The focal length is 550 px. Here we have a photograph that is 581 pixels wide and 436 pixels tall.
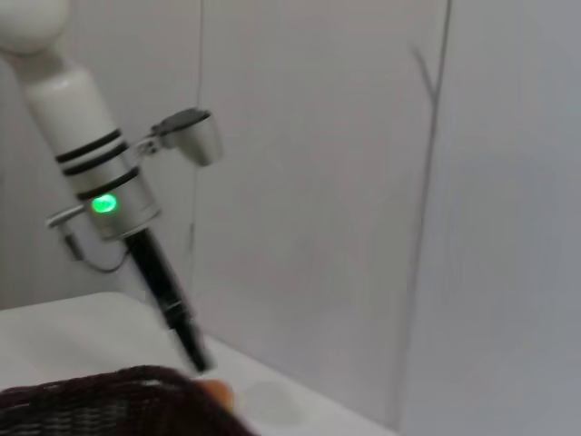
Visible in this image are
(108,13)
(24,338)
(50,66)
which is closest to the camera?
(50,66)

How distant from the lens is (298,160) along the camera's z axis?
2.213ft

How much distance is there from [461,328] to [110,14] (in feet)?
2.486

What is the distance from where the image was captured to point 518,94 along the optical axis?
19.38 inches

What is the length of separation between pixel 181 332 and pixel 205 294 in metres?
0.274

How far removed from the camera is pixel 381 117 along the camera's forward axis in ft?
1.932

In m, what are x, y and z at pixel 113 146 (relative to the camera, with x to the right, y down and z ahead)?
(-0.158, -0.063, 0.479)

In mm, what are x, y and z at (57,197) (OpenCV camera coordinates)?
(-464, -42, 1076)

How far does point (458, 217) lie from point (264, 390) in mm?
340

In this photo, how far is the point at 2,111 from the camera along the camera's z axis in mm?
1206

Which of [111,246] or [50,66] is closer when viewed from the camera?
[50,66]

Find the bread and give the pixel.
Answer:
(219,393)

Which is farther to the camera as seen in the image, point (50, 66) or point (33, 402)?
point (33, 402)

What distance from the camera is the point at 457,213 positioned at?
0.540m

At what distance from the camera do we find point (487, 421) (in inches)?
21.32

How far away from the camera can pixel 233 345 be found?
0.792 m

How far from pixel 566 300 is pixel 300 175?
324mm

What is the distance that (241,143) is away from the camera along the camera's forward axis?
2.437 ft
